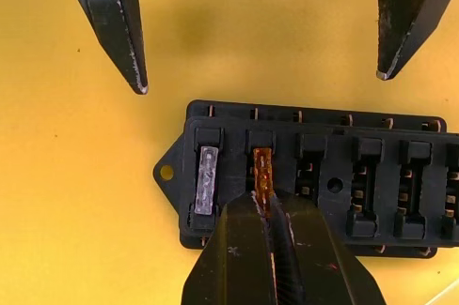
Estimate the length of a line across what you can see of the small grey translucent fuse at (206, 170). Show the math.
Physical size ≈ 2.1 cm
Opposite edges: (202, 214), (209, 146)
Apparent size = √((209 − 202)² + (214 − 146)²) = 68 px
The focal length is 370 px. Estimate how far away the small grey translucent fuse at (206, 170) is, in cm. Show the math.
Distance from the camera = focal length × physical size ÷ apparent size = 370 × 2.1 ÷ 68 = 11.4 cm
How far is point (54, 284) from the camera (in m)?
0.129
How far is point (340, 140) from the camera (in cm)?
11.8
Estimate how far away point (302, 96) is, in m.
0.133
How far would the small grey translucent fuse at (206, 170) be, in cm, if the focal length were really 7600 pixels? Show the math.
Distance from the camera = focal length × physical size ÷ apparent size = 7600 × 2.1 ÷ 68 = 234.7 cm
